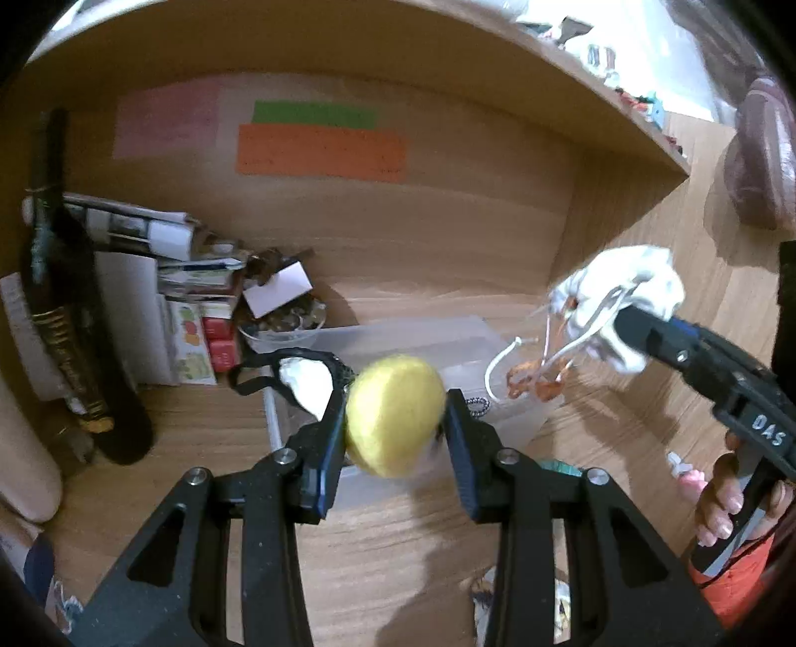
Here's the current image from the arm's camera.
the spot where the pink note at (178,115) is: what camera-relative move (left/right, up/down, forward/back) gets the yellow plush toy at (396,398) there?
(A) left by 0.245m, then up by 0.255m, then forward by 0.124m
(B) left by 0.245m, then down by 0.255m, then forward by 0.124m
(C) right by 0.245m, then up by 0.255m, then forward by 0.124m
(D) right by 0.245m, then down by 0.255m, then forward by 0.124m
Answer: A
Considering only width, is the yellow plush toy too wide to pass between fingers opened to 0.02m?
(A) No
(B) Yes
Answer: B
